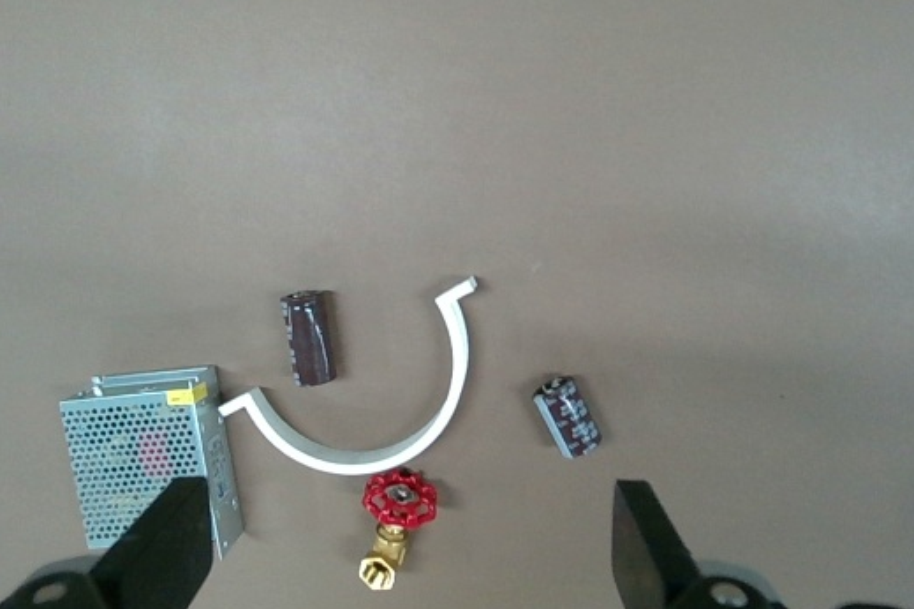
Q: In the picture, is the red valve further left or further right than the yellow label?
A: right
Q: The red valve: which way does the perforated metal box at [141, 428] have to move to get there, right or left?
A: right
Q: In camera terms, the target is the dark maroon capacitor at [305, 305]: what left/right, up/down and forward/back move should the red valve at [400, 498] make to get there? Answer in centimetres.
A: left 6.4, then up 13.0, then forward 0.1
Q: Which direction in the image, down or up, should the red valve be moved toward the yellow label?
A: up
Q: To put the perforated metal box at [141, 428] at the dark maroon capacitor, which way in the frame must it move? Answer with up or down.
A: up
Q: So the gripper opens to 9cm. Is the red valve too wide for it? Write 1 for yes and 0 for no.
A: 0
